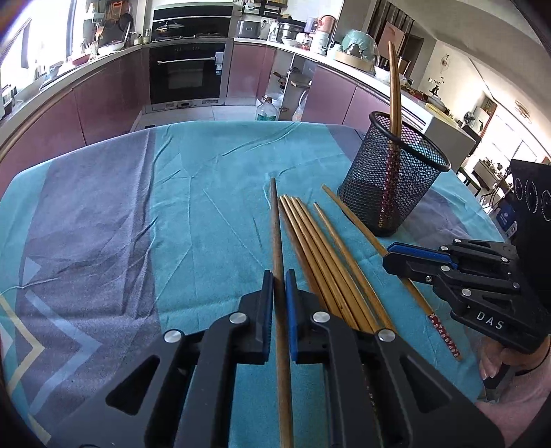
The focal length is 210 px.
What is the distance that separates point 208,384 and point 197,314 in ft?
0.276

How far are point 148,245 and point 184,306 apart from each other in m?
0.057

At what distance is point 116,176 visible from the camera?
0.172 metres

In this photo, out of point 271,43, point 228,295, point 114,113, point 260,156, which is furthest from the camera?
point 271,43

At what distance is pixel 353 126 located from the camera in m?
0.874

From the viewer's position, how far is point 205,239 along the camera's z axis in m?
0.157

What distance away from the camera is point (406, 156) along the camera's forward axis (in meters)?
0.136

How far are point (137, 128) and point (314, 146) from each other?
6.363 ft

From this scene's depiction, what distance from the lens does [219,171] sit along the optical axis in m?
0.208

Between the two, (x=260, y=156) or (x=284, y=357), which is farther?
(x=260, y=156)

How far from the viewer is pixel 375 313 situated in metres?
0.145

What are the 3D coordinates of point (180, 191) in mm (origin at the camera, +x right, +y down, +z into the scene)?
(-90, -29, 181)

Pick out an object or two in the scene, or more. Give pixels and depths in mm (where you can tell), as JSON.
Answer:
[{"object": "table", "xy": [214, 193], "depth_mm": 188}, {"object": "dark brown chopstick", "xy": [276, 220]}]

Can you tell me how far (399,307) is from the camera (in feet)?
0.493

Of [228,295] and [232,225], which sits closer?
[228,295]

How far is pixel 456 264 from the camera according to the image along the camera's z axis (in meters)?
0.119

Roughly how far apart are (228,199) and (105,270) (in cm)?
12.4

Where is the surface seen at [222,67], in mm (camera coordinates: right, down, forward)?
(-549, -1526, 1619)
